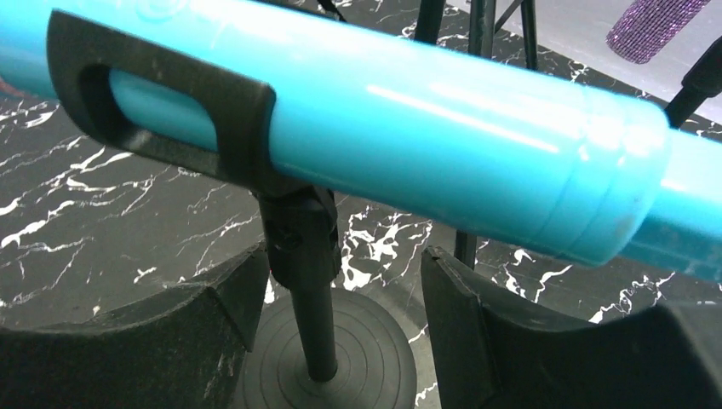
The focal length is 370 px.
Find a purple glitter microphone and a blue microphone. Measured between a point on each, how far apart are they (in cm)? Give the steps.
Purple glitter microphone: at (653, 20), depth ≈ 25.1 cm
Blue microphone: at (535, 159), depth ≈ 5.7 cm
Difference in the image plane ≈ 21.2 cm
Depth difference = 25.1 - 5.7 = 19.4 cm
Straight-line distance = sqrt(difference in the image plane^2 + depth difference^2) = sqrt(21.2^2 + 19.4^2) = 28.7 cm
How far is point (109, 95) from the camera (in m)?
0.072
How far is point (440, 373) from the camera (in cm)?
11.6
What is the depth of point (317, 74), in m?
0.061
